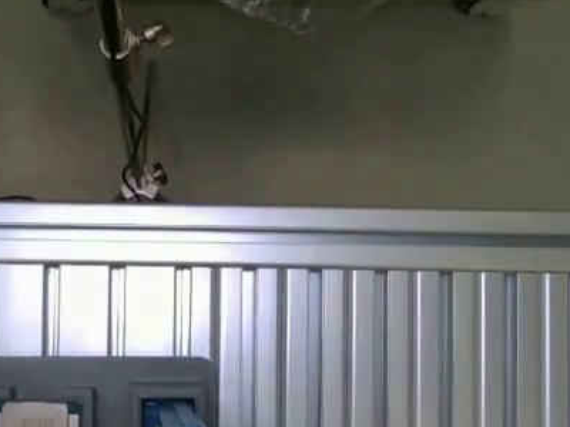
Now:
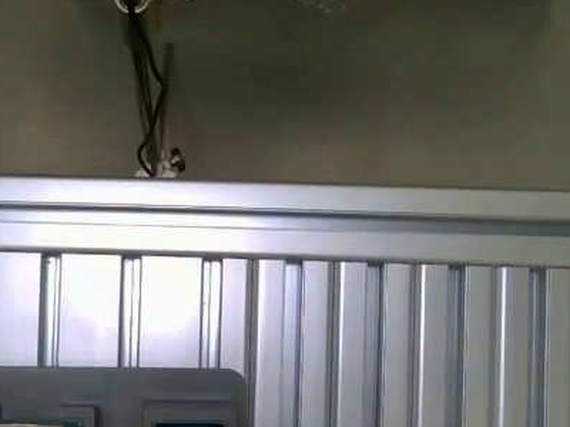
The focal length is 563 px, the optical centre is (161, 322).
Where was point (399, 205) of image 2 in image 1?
[333, 222]
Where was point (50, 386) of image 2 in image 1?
[54, 372]
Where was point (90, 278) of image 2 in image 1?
[84, 284]
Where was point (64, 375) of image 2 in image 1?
[64, 363]
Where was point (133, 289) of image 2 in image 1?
[119, 293]
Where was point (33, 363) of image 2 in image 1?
[38, 354]
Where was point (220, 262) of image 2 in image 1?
[189, 270]
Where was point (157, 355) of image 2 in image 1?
[139, 346]
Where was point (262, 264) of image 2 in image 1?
[225, 271]
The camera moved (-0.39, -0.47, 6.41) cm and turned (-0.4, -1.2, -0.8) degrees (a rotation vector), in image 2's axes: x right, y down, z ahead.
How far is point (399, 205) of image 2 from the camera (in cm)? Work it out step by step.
Same point in image 1: (333, 222)
Lens distortion: small
With the camera's turn undone = (333, 222) rotated by (0.4, 1.2, 0.8) degrees = (348, 220)
Shift in x = 348 - 399 = -51 px
Pixels from centre = 348 - 161 = 187 px
Depth = (focal length * move right - pixels from centre * move ahead) / shift = (563 * (-0.39) - 187 * 6.41) / (-51) = (-219.57 - 1198.67) / (-51) = -1418.24 / (-51) = 27.8 cm
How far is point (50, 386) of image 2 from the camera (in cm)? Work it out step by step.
Same point in image 1: (54, 372)
Lens distortion: small
With the camera's turn undone = (54, 372) rotated by (0.4, 1.2, 0.8) degrees = (66, 366)
Shift in y = 366 - 386 = -20 px
Pixels from centre = 366 - 322 = 44 px
Depth = (focal length * move down - pixels from centre * move ahead) / shift = (563 * (-0.47) - 44 * 6.41) / (-20) = (-264.61 - 282.04) / (-20) = -546.65 / (-20) = 27.3 cm
